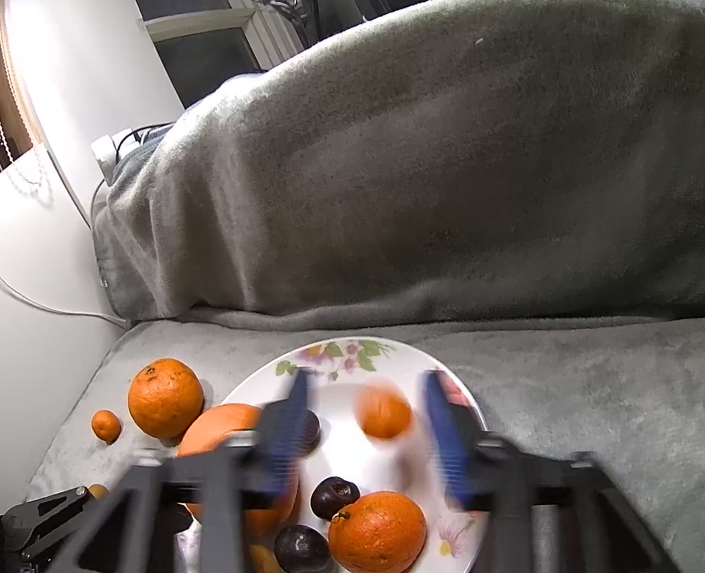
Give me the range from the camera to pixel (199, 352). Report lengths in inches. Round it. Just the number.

12

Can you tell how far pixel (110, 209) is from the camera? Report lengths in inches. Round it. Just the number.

11

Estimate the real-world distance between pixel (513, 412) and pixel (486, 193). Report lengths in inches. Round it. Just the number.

5

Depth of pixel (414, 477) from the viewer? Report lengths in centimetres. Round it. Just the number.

13

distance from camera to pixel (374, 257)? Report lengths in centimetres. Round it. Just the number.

21

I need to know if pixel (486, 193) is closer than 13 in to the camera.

Yep

